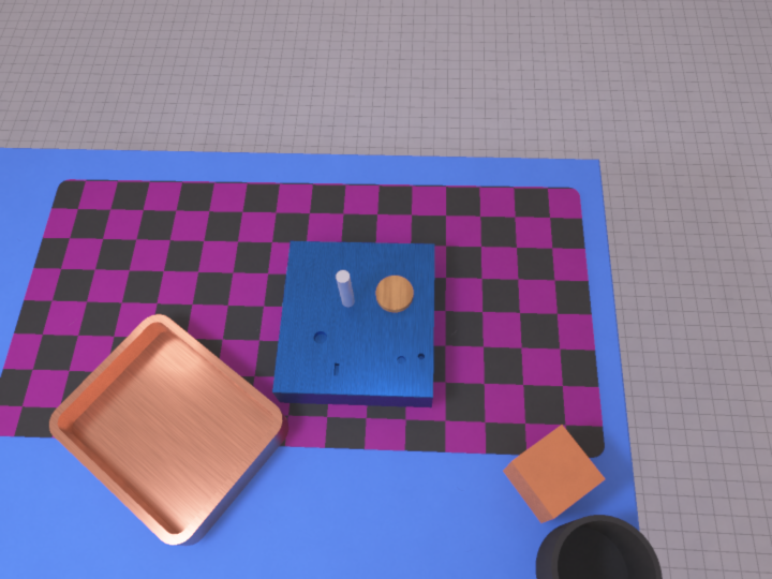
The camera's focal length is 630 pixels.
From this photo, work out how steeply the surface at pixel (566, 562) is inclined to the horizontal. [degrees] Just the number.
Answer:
0
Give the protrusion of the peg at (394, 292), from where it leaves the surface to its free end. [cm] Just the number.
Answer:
0.7
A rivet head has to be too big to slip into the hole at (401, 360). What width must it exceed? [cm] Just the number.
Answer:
0.8
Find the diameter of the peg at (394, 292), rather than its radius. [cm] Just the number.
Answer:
3.4
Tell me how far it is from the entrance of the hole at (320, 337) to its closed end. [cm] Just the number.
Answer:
0.8
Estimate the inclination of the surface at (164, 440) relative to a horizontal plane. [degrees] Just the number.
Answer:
0
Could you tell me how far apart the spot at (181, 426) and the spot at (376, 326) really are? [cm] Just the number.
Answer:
19.8
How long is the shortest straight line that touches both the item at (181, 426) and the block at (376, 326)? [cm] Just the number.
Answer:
0.6
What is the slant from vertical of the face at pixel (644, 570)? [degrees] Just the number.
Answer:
0
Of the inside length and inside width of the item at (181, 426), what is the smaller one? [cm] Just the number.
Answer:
12.4
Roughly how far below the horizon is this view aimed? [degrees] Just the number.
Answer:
66
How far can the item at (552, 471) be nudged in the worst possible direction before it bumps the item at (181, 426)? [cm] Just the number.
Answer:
19.4
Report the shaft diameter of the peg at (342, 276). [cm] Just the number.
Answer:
1.2
